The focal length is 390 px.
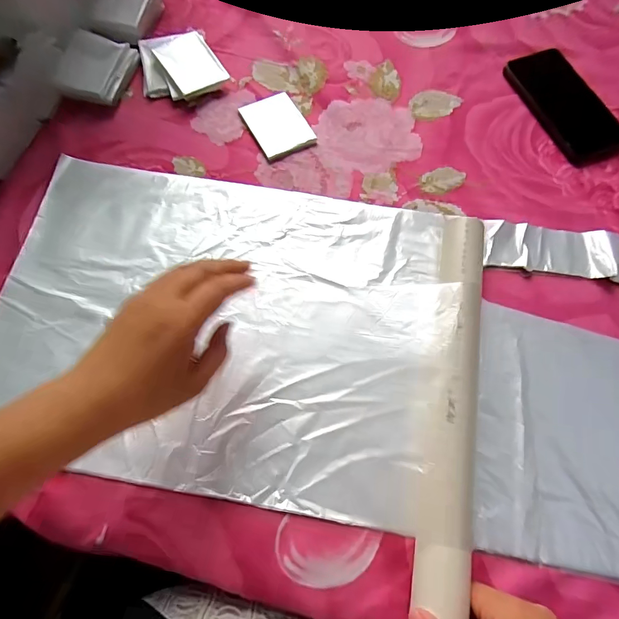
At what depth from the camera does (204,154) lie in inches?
17.19

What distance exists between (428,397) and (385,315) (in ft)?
0.27

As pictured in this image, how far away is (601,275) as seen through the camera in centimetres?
37.7

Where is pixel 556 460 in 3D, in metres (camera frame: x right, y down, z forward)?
(0.207, 0.127, 0.324)

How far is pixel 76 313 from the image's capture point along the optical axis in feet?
1.22

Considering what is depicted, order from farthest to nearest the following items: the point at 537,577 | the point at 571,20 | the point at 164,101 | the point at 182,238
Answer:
the point at 571,20 → the point at 164,101 → the point at 182,238 → the point at 537,577

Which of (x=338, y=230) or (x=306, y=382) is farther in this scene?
(x=338, y=230)

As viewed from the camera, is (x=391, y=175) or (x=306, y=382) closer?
(x=306, y=382)

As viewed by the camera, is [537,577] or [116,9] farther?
[116,9]

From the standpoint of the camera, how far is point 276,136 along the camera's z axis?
1.435ft

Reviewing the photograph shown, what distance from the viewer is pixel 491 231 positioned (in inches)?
15.58

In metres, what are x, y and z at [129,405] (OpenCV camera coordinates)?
(-0.103, 0.055, 0.221)

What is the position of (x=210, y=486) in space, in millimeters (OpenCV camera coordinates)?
(-82, 146, 318)

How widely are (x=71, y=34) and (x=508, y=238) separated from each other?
0.53 meters

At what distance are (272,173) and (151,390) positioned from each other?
0.29m

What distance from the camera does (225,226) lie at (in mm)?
404

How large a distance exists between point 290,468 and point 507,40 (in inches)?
22.90

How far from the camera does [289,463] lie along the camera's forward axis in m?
0.32

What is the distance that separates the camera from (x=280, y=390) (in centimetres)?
34.6

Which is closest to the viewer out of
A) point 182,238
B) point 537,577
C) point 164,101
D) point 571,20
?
point 537,577

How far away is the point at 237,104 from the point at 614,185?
43.6 cm

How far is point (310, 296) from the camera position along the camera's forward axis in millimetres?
377

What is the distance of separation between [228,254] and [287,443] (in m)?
0.19
